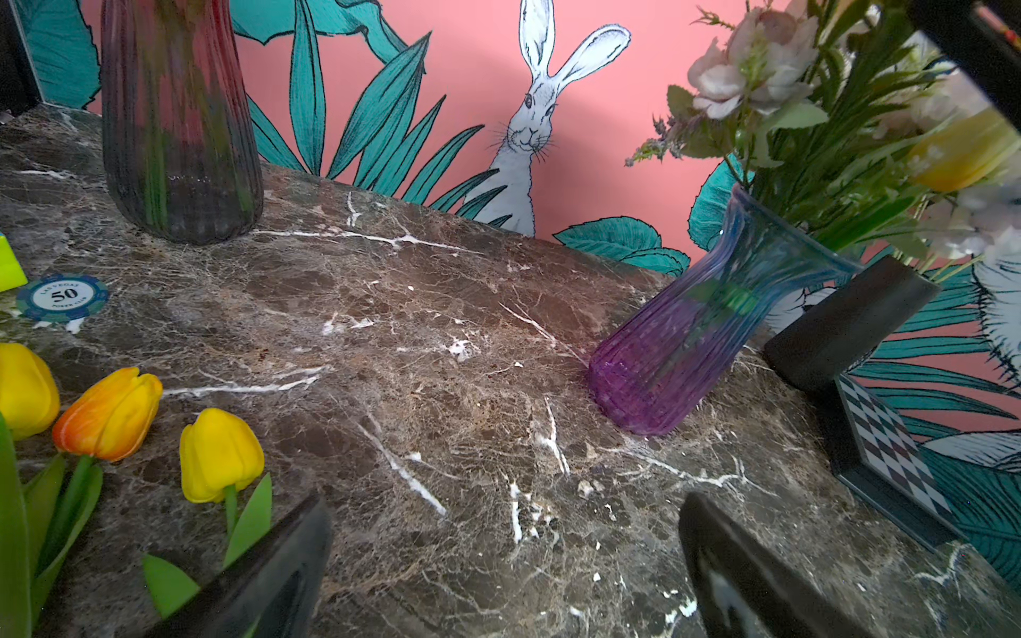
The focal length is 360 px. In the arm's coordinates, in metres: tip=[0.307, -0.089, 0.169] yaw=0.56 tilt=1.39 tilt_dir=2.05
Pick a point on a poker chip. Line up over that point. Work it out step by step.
Poker chip: at (80, 304)
Spot straight below the gripper: below the picture
Gap right in the picture ≈ -0.239 m
Gap up in the picture ≈ 0.145 m
Picture right, in the arm's axes = (cos(yaw), sin(yaw)) = (cos(0.56), sin(0.56)) = (0.847, 0.531)
Picture up, in the arm's axes = (-sin(yaw), cos(yaw)) = (-0.531, 0.847)
Move = gap right * picture right + gap up * picture up = -0.239 * (0.847, 0.531) + 0.145 * (-0.531, 0.847) = (-0.279, -0.004) m
Goal = tip + move = (0.307, -0.089) + (-0.279, -0.004) = (0.028, -0.093) m
Length of the move = sqrt((-0.279)^2 + (-0.004)^2) = 0.279 m
Lined up before the move (within 0.02 m)? 0.279 >= 0.02, so no
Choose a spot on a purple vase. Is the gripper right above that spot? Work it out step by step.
Purple vase: at (657, 366)
Spot straight below the gripper: below the picture
Gap right in the picture ≈ 0.184 m
Gap up in the picture ≈ 0.180 m
Picture right, in the arm's axes = (cos(yaw), sin(yaw)) = (cos(0.56), sin(0.56)) = (0.847, 0.531)
Picture up, in the arm's axes = (-sin(yaw), cos(yaw)) = (-0.531, 0.847)
Move = gap right * picture right + gap up * picture up = 0.184 * (0.847, 0.531) + 0.180 * (-0.531, 0.847) = (0.060, 0.250) m
Goal = tip + move = (0.307, -0.089) + (0.060, 0.250) = (0.367, 0.161) m
Length of the move = sqrt(0.060^2 + 0.250^2) = 0.257 m
Lined up (within 0.02 m)? 0.257 >= 0.02, so no
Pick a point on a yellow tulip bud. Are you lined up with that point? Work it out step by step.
Yellow tulip bud: at (221, 450)
Spot straight below the gripper: below the picture
Gap right in the picture ≈ -0.107 m
Gap up in the picture ≈ 0.061 m
Picture right, in the arm's axes = (cos(yaw), sin(yaw)) = (cos(0.56), sin(0.56)) = (0.847, 0.531)
Picture up, in the arm's axes = (-sin(yaw), cos(yaw)) = (-0.531, 0.847)
Move = gap right * picture right + gap up * picture up = -0.107 * (0.847, 0.531) + 0.061 * (-0.531, 0.847) = (-0.123, -0.005) m
Goal = tip + move = (0.307, -0.089) + (-0.123, -0.005) = (0.184, -0.094) m
Length of the move = sqrt((-0.123)^2 + (-0.005)^2) = 0.123 m
Lined up (within 0.02 m)? 0.123 >= 0.02, so no
